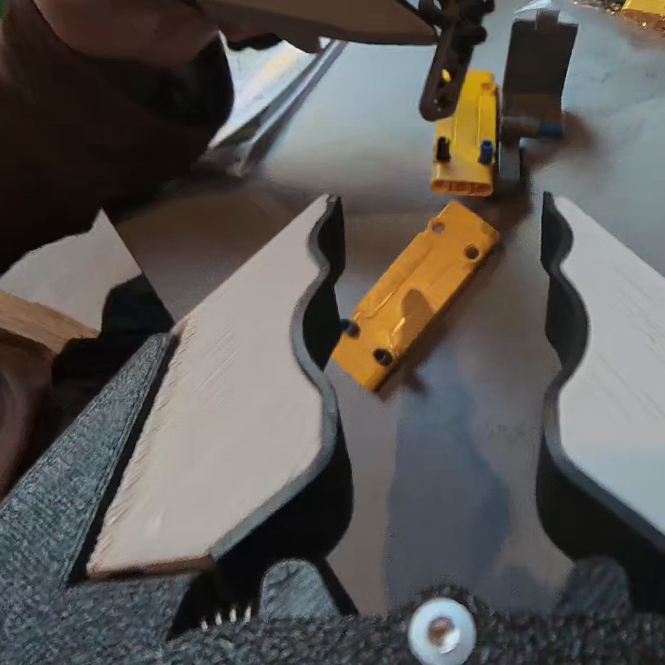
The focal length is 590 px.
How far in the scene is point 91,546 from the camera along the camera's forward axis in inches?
2.84

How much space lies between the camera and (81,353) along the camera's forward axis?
481mm

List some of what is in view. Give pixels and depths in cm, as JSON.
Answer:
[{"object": "loose yellow panel", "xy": [415, 294], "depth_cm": 20.6}, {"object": "beam", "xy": [445, 75], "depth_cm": 13.7}]

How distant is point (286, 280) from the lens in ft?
0.35

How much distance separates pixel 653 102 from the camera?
18.9 cm

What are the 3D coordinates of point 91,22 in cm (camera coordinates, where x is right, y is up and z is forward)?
(-8.3, 11.4, 21.8)

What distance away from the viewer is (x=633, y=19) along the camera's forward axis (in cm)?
20.1

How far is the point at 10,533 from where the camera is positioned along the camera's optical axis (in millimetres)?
75

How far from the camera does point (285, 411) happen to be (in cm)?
8.3

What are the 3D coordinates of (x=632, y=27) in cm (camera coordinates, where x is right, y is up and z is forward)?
(12.4, 12.7, 20.8)

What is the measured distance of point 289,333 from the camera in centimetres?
9.5
